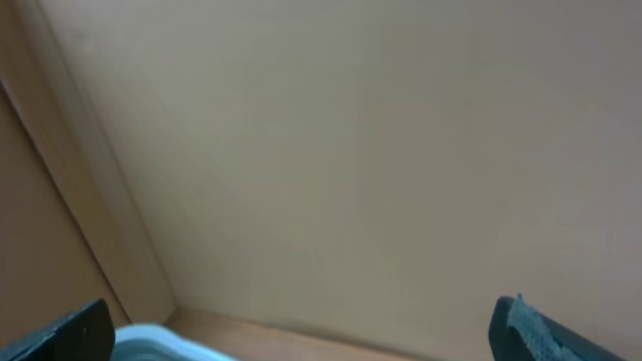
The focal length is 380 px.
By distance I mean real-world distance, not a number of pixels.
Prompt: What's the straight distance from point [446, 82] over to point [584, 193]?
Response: 198 mm

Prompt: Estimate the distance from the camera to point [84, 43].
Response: 510 mm

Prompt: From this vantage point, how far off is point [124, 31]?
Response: 483 mm

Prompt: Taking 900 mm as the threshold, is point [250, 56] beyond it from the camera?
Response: no

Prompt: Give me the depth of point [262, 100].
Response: 480 mm

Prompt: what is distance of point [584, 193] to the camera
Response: 426 mm

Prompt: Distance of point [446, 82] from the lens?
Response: 408 mm

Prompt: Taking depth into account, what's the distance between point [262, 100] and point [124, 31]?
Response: 206 mm

